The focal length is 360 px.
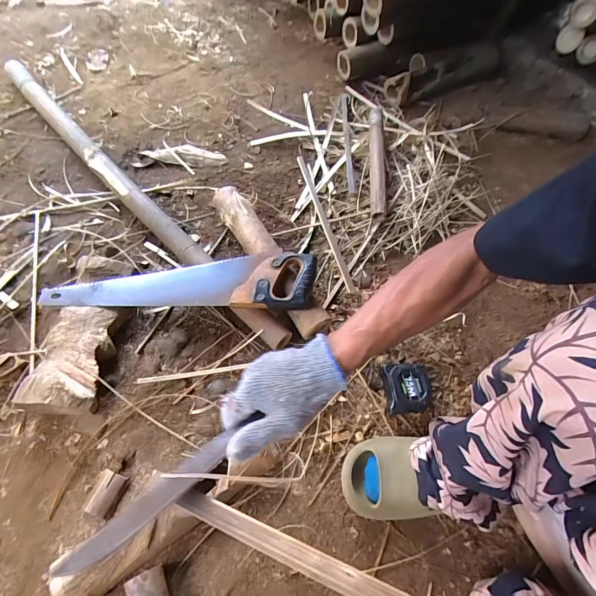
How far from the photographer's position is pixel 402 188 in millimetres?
883

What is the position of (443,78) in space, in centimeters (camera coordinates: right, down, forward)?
(44.3, -66.8, 110.1)

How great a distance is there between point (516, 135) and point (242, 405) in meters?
1.12

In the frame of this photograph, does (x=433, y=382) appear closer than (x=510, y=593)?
No

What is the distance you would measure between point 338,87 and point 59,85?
2.703 feet

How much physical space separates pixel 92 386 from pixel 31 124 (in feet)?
2.61

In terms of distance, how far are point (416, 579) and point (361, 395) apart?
0.867 feet

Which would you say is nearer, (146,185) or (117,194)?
(117,194)

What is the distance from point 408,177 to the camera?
2.952 ft

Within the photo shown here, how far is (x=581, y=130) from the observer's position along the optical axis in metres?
1.05

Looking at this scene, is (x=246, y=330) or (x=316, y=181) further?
(x=316, y=181)

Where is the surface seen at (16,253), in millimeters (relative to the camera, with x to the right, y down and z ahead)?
(-581, -93, 749)

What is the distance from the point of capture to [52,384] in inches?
22.16

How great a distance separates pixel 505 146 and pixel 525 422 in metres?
1.05

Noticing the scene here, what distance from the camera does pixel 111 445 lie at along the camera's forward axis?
0.57 meters

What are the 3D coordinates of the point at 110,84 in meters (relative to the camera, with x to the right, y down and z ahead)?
(-0.547, -0.623, 1.060)

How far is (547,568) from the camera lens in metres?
0.52

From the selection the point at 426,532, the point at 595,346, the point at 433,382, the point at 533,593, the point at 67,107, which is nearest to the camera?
the point at 595,346

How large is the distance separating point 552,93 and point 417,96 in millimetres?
450

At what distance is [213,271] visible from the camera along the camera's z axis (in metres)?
0.68

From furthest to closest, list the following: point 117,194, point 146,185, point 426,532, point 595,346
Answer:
point 146,185 → point 117,194 → point 426,532 → point 595,346

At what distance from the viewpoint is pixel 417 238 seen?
32.04 inches

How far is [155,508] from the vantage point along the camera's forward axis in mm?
287
